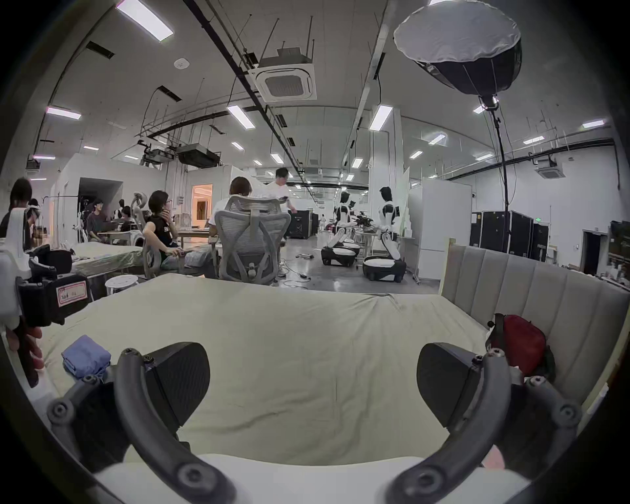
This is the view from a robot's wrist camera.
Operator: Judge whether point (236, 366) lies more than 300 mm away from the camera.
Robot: yes
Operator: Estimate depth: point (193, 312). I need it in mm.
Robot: 694 mm
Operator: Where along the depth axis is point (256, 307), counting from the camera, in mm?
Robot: 835 mm
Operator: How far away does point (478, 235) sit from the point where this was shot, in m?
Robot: 3.206 m
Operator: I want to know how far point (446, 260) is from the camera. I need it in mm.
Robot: 1006 mm
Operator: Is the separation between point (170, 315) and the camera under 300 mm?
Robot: no
